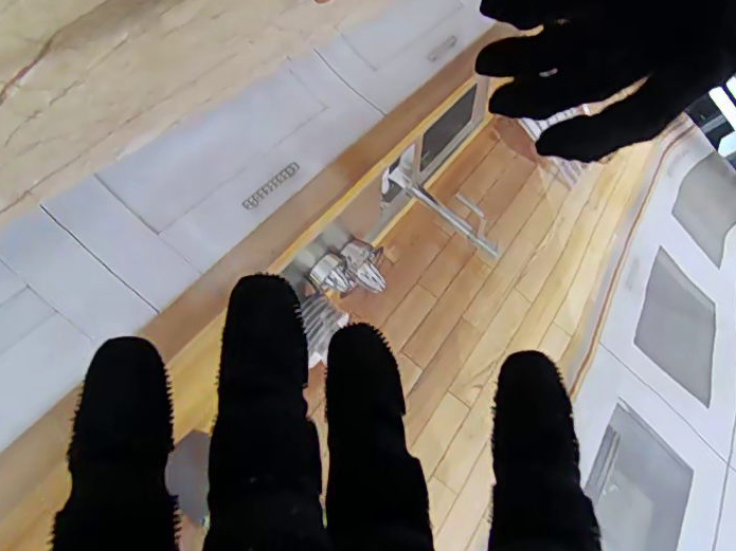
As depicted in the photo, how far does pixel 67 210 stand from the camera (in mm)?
450

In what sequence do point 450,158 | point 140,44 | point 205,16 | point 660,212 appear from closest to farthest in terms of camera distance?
point 140,44 < point 205,16 < point 450,158 < point 660,212

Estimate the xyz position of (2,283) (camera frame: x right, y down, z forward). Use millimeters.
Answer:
(-256, 6, 405)

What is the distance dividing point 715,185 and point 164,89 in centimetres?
90.2

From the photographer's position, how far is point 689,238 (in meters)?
0.85

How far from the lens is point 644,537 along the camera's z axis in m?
0.54

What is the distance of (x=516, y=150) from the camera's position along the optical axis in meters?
0.73

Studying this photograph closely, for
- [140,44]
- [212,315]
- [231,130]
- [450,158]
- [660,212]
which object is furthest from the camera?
[660,212]

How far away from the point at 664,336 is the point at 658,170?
311 mm

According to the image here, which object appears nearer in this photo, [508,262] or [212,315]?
[212,315]

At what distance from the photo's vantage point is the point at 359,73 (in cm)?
68.0

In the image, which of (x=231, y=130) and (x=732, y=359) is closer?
(x=231, y=130)

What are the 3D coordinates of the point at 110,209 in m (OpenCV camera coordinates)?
(-0.206, -0.052, 0.468)

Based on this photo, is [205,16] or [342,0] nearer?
[205,16]

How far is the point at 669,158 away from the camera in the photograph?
925mm

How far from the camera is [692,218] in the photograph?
883 millimetres

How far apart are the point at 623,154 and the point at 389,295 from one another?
20.06 inches

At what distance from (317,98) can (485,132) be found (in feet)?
0.72

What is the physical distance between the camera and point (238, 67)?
509 mm

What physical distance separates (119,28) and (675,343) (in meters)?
0.68

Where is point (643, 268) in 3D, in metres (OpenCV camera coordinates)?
(0.355, -0.009, 0.745)

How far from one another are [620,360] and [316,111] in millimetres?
428

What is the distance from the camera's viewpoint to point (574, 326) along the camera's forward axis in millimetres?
627
